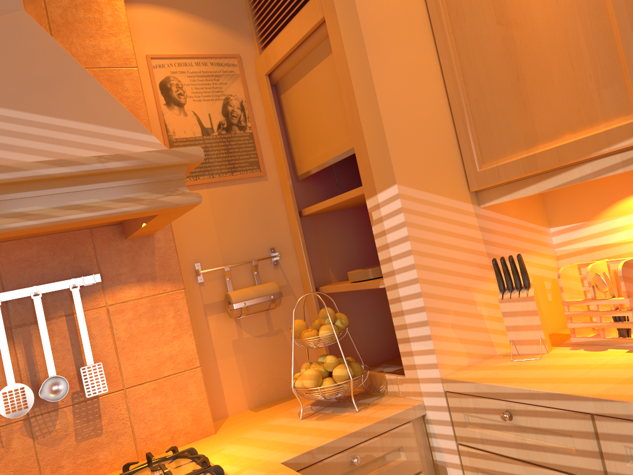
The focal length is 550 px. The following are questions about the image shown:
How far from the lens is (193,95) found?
6.70 feet

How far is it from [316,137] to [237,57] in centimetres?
48

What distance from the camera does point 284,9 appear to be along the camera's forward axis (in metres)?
2.27

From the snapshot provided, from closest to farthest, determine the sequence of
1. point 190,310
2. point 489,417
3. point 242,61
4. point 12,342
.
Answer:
point 489,417
point 12,342
point 190,310
point 242,61

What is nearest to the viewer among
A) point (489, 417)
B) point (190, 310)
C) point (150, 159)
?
point (150, 159)

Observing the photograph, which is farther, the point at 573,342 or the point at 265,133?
the point at 265,133

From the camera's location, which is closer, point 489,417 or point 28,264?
point 489,417

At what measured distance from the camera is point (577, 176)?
55.3 inches

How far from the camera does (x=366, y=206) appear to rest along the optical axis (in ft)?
7.73

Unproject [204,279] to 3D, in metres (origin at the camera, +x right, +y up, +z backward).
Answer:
(-0.40, -0.15, -1.97)

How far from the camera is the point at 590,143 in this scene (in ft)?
4.35

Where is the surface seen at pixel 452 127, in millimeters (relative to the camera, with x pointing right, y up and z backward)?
(421, 339, -1694)

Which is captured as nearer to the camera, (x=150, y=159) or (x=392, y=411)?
(x=150, y=159)

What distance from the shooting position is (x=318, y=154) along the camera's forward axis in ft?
6.63

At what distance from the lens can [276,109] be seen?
2.21m

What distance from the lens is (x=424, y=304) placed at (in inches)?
60.9

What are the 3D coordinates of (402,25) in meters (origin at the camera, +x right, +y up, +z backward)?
(0.26, 0.64, -1.65)

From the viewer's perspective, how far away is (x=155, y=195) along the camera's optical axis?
1.26 m

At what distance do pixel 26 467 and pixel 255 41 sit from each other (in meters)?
1.66

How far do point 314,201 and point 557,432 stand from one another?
1.29 m

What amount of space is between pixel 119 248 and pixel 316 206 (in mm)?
714

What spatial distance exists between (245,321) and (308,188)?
0.60 meters

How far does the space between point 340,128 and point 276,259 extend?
0.57m
